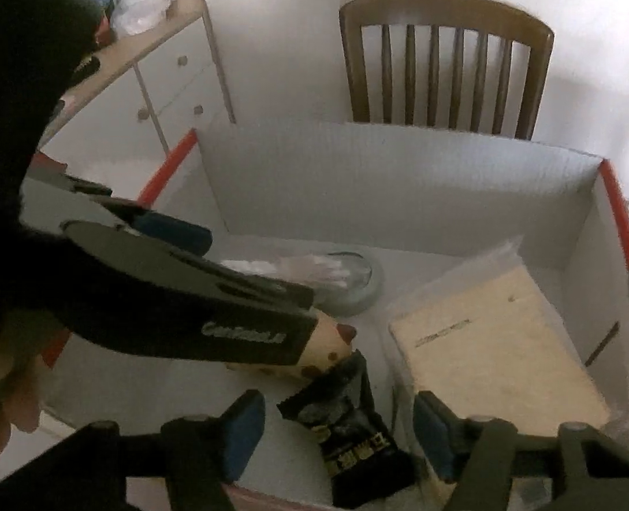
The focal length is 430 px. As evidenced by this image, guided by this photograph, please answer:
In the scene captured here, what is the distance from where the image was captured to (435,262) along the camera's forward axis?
312 mm

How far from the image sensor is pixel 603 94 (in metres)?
0.801

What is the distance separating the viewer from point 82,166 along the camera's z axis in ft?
1.657

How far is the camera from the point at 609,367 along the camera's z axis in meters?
0.173

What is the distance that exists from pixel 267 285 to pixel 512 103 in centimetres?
91.0

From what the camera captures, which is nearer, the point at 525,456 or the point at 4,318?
the point at 525,456

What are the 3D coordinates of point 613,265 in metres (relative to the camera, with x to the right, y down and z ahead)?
(0.158, 0.001, 0.189)

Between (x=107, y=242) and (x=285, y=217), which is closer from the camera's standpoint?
(x=107, y=242)

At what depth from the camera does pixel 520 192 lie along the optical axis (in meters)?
0.254

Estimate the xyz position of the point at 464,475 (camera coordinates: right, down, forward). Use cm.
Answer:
(2.6, 3.9, 6.6)

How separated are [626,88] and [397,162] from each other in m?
0.907

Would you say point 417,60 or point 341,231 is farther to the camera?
point 417,60

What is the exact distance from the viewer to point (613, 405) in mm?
156

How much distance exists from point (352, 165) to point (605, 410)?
0.209 m

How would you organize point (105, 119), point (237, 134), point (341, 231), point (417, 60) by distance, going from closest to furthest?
point (237, 134) → point (341, 231) → point (105, 119) → point (417, 60)

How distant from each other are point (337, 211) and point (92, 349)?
0.192m

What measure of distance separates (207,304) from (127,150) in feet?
2.502

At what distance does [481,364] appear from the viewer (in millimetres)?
178

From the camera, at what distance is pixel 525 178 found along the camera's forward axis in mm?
246

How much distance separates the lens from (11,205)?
8.3 cm

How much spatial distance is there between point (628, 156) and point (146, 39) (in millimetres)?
1196

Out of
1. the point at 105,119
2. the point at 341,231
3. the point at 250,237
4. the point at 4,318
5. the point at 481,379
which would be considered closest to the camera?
the point at 4,318

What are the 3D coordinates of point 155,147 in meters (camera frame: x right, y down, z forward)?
(-0.335, -0.232, 0.844)
